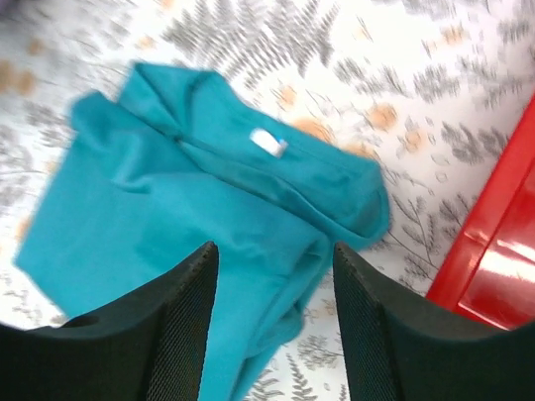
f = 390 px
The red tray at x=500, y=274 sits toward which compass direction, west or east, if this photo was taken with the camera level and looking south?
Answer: west
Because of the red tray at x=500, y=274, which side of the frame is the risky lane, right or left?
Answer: right
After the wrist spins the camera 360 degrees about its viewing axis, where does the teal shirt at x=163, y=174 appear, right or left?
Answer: left
